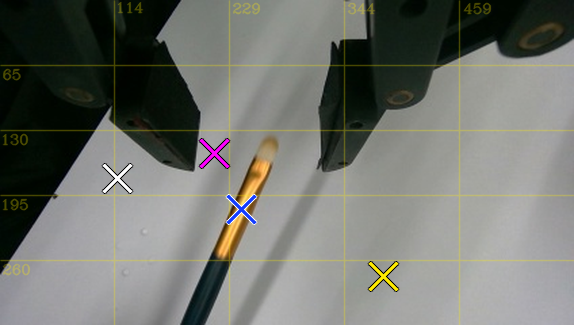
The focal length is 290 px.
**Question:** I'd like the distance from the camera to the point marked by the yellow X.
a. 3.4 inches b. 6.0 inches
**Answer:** b. 6.0 inches

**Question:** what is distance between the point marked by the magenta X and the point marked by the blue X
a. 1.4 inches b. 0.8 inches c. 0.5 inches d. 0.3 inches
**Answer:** a. 1.4 inches

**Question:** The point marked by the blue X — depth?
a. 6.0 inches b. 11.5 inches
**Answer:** a. 6.0 inches

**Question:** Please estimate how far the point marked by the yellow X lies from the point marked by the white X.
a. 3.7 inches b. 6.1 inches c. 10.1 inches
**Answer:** b. 6.1 inches

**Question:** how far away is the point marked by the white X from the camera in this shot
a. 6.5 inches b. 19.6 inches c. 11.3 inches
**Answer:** a. 6.5 inches

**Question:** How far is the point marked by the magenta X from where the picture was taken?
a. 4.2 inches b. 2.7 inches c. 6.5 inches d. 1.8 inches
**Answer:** c. 6.5 inches

